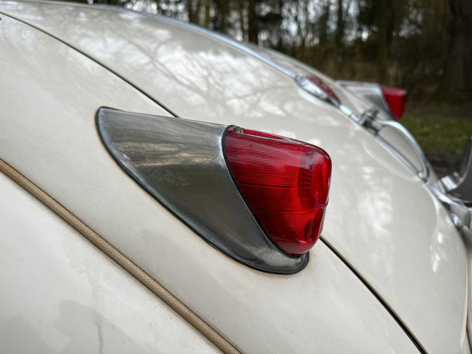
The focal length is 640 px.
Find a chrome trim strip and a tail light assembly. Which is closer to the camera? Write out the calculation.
Chrome trim strip: at (312, 89), depth ≈ 79.1 cm
Tail light assembly: at (228, 184), depth ≈ 47.7 cm
Compare the depths: 47.7 < 79.1
Closer: tail light assembly
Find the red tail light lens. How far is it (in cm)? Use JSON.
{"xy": [281, 184], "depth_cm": 46.8}
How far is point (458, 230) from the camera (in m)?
0.682
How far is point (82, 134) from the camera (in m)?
0.510
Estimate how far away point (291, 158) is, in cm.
47.0
